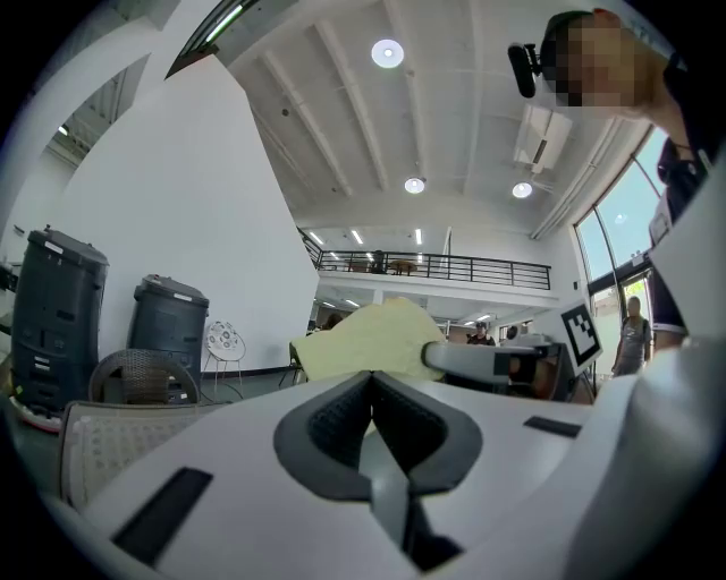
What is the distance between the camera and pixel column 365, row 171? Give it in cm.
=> It's about 548.2 centimeters away.
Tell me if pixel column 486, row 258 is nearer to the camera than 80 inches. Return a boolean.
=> False
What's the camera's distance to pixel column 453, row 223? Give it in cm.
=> Roughly 528.2 centimeters.
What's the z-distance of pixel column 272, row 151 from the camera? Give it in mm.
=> 4611 millimeters.
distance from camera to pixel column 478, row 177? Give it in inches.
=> Its depth is about 171.7 inches.
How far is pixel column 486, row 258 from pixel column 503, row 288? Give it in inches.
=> Estimated: 42.6 inches.
